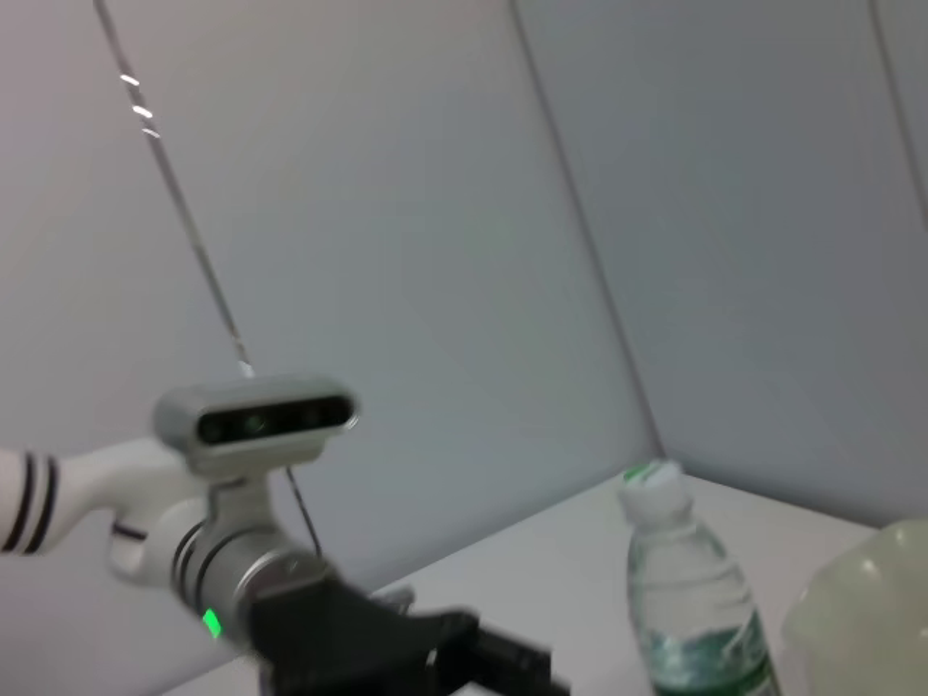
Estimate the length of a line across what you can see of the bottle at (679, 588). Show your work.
Physical size ≈ 5.4 cm
Edge pixels: (628, 603), (740, 571)
Size in the image = √((740 − 628)² + (603 − 571)²) = 116 px
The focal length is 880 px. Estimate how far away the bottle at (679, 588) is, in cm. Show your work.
Depth = focal length × physical size ÷ size in the image = 880 × 5.4 ÷ 116 = 41.0 cm
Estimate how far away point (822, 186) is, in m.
0.599
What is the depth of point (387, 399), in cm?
86.2
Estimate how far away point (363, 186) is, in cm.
83.1
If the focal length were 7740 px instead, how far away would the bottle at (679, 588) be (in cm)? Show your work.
Depth = focal length × physical size ÷ size in the image = 7740 × 5.4 ÷ 116 = 360.3 cm
